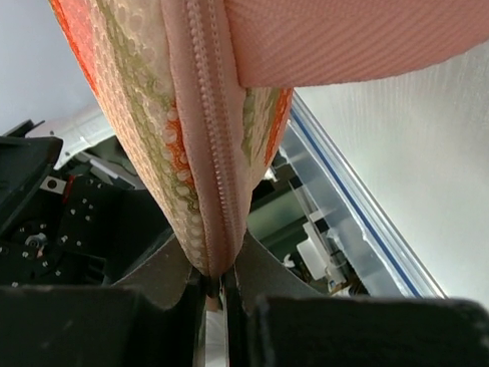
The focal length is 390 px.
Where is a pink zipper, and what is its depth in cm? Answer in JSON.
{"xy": [210, 96], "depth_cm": 6.3}
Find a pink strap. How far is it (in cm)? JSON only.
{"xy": [320, 15], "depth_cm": 5.6}
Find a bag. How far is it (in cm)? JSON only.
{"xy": [194, 16], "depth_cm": 5.7}
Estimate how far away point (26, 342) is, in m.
0.031
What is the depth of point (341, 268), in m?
1.051
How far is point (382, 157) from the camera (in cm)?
22.0
